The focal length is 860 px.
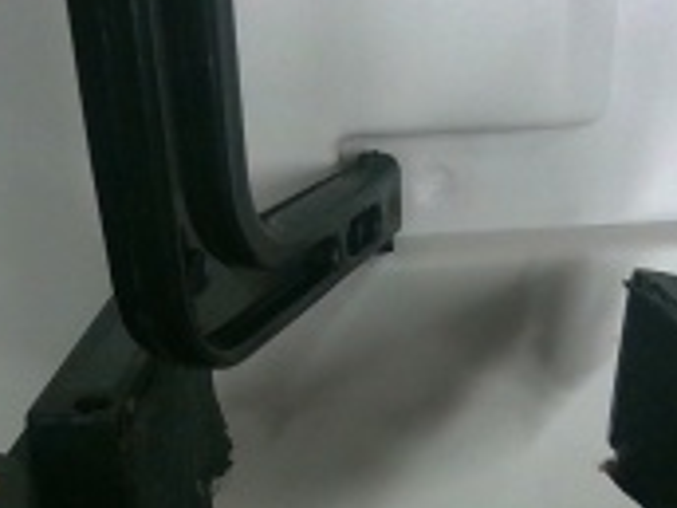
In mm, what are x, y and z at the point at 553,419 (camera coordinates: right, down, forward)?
(32, 25, 128)

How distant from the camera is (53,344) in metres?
0.11

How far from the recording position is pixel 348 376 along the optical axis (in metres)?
0.12

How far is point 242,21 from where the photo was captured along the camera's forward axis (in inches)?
4.24

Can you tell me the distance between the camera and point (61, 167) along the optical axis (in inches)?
4.32

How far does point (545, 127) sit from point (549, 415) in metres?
0.04

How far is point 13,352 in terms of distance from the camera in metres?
0.11

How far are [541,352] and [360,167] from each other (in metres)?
0.04

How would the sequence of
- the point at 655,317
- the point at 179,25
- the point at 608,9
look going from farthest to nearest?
the point at 608,9 > the point at 655,317 > the point at 179,25

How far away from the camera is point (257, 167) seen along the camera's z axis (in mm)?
113

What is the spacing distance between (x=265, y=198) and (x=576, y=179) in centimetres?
4.2

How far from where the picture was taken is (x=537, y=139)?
0.12 metres

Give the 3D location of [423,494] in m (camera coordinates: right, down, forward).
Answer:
(0.013, 0.037, 0.130)

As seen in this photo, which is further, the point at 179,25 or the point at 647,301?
the point at 647,301

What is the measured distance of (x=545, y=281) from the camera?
121 millimetres

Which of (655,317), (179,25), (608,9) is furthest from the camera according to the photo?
(608,9)

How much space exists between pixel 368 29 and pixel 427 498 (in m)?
0.07

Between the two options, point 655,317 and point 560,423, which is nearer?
point 655,317

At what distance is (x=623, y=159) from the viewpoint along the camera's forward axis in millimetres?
117

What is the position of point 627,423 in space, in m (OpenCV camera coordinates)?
(0.033, 0.019, 0.096)

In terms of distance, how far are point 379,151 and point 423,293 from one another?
21mm
